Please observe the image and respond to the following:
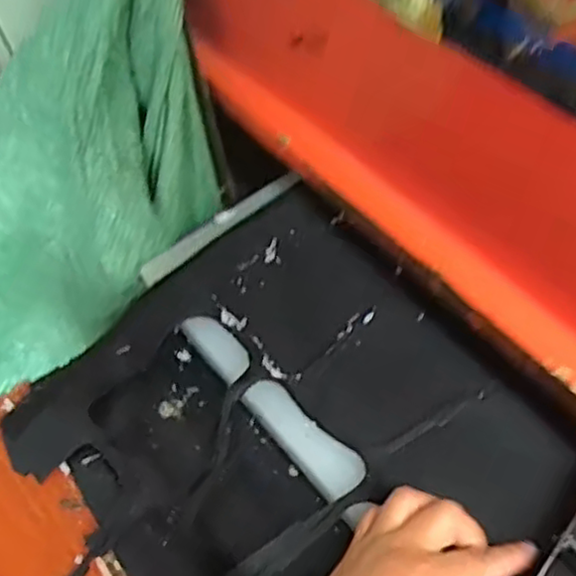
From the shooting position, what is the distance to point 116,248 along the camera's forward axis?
1.979 feet

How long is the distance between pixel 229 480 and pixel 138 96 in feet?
1.067

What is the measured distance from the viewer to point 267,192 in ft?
2.059

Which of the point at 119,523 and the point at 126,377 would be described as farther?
the point at 126,377

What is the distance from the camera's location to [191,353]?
57.5 cm

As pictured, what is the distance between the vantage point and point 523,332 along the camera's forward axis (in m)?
0.428

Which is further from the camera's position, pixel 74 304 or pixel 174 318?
pixel 74 304

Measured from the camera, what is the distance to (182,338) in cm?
57.0

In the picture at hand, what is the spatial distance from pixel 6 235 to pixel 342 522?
447 millimetres

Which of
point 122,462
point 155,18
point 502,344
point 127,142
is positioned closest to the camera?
point 502,344

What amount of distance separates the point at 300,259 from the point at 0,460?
0.269 meters

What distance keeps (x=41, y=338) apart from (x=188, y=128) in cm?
33.6

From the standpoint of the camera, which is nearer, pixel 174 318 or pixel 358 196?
pixel 358 196

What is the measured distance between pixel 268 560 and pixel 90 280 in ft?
1.315

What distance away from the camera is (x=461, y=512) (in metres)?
0.394

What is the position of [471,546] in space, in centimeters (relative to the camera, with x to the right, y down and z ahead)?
(10.7, 15.1, 39.4)

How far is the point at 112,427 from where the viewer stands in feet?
1.687

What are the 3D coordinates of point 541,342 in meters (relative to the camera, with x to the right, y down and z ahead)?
(0.154, 0.033, 0.420)

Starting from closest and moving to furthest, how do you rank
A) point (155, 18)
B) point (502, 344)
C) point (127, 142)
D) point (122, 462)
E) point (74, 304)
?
point (502, 344)
point (122, 462)
point (155, 18)
point (127, 142)
point (74, 304)

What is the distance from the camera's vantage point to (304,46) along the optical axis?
500 millimetres

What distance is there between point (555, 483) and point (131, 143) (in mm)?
423

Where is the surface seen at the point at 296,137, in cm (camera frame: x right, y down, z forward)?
(0.7, -11.1, 54.4)

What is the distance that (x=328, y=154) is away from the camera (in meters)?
0.523
